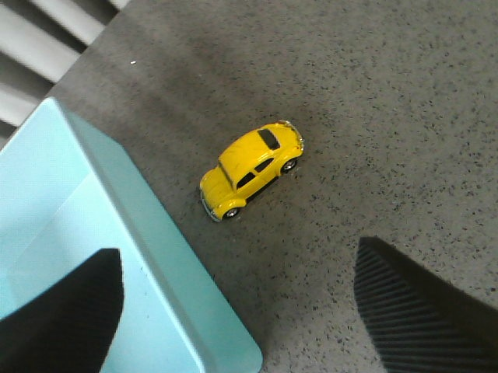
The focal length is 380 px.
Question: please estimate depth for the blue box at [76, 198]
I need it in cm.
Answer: It's 46.9 centimeters away.

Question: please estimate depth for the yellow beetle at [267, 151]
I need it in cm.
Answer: It's 32.3 centimeters away.

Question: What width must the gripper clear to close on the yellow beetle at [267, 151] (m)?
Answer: Roughly 0.048 meters.

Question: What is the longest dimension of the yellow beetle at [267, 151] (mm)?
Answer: 112 millimeters.

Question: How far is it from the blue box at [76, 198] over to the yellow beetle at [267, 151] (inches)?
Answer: It comes to 10.8 inches.

